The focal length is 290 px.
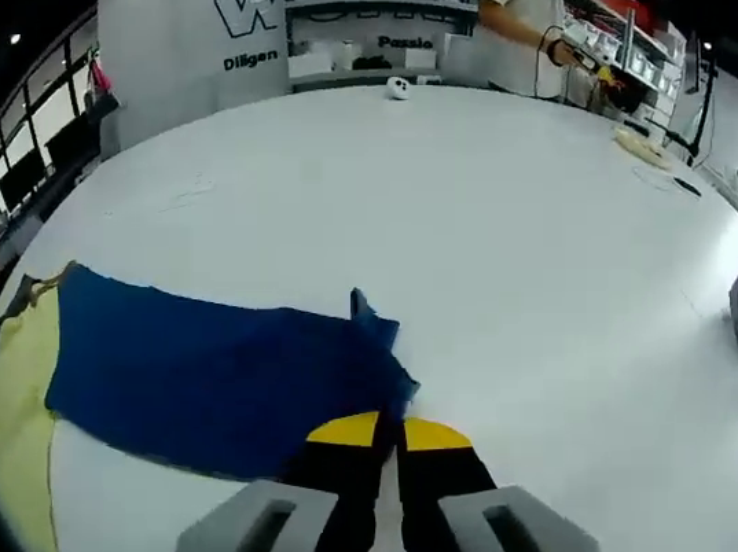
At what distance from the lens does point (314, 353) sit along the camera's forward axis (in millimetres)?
139

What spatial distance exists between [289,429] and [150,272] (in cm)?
19.6

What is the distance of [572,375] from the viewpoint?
0.12 meters

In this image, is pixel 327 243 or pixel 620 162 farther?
pixel 620 162

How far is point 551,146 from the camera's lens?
0.38 meters

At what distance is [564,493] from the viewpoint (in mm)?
82

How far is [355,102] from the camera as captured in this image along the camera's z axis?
1.860 ft

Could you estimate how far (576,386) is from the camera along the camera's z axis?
120mm

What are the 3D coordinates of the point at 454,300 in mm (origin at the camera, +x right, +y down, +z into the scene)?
(51, 15, 169)

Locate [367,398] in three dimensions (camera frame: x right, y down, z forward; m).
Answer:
(-0.001, 0.053, 0.117)

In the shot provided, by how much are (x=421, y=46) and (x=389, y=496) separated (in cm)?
280.8

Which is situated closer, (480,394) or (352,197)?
(480,394)

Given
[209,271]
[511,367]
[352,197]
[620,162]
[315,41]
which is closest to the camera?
[511,367]

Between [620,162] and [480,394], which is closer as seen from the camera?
[480,394]

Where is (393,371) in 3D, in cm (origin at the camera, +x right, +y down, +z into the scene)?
(1.0, 4.1, 11.8)

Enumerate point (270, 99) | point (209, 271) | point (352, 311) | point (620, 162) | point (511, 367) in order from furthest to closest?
1. point (270, 99)
2. point (620, 162)
3. point (209, 271)
4. point (352, 311)
5. point (511, 367)

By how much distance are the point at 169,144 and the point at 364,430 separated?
29.65 inches

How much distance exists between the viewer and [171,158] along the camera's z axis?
1.431ft

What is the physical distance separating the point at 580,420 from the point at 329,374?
0.436 feet

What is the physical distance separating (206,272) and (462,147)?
335 mm

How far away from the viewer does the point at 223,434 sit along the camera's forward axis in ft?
0.36

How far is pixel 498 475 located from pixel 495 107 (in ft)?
2.38

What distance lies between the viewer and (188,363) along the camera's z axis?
13.9 centimetres
